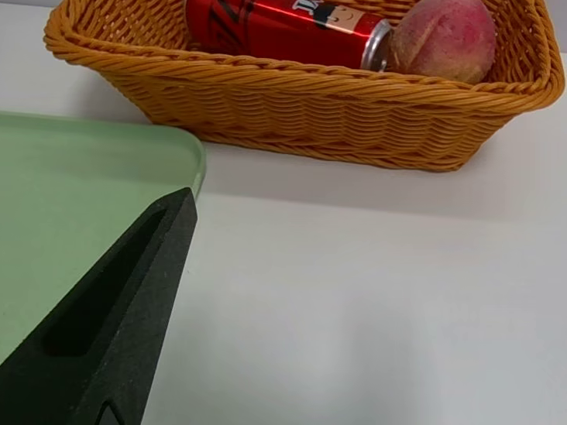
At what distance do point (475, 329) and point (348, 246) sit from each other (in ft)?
0.291

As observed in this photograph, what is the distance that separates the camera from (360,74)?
0.272m

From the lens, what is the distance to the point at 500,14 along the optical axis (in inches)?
14.35

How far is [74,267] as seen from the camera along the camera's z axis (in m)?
0.300

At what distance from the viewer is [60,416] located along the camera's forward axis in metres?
0.070

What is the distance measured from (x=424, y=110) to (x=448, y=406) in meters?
0.158

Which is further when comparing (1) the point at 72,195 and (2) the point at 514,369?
(1) the point at 72,195

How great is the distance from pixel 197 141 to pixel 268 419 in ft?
0.634

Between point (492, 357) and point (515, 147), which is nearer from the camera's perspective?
point (492, 357)

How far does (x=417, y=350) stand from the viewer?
258 millimetres

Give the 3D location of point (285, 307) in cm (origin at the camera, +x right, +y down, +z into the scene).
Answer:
(0.2, 5.3, 27.9)

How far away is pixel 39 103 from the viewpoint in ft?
1.345

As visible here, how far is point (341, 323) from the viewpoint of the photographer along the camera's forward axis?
27.1 cm

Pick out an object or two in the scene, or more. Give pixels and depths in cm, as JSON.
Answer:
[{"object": "desk", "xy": [385, 376], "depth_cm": 24.9}]

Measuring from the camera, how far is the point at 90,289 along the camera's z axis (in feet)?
0.309

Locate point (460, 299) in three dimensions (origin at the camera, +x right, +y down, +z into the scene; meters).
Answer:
(0.102, 0.050, 0.279)

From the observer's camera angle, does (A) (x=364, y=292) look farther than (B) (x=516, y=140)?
No

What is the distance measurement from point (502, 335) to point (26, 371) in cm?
24.6
